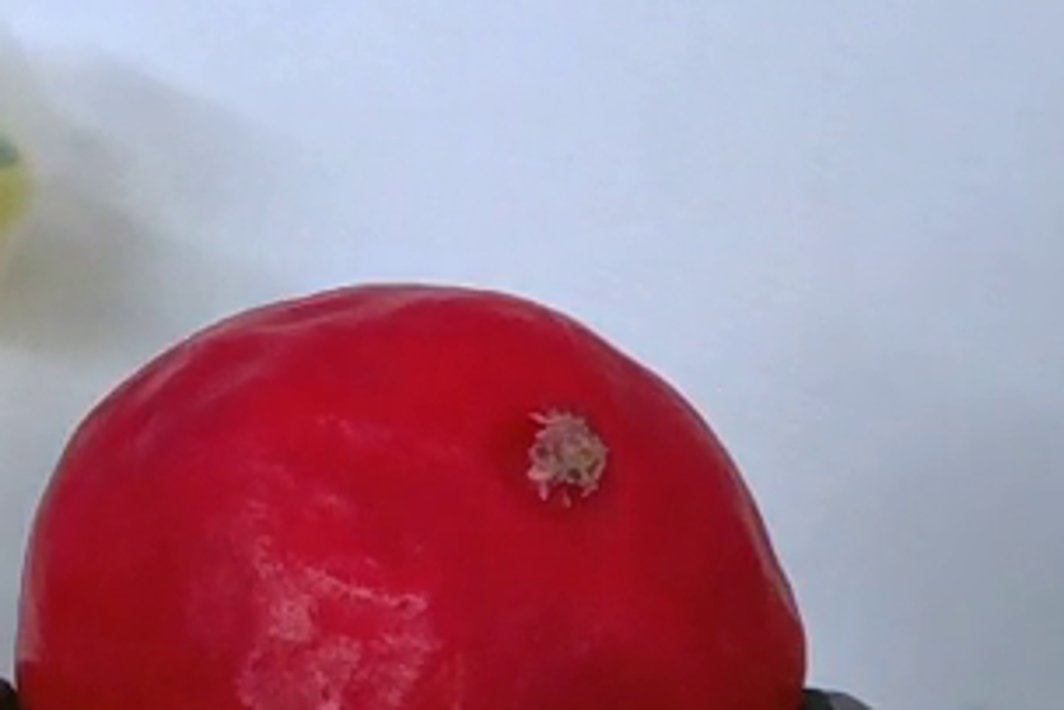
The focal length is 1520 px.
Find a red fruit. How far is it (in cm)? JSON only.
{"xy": [411, 652], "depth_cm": 10.8}
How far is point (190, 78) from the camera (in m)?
0.450
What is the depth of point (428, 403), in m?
0.116
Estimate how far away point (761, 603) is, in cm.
12.4
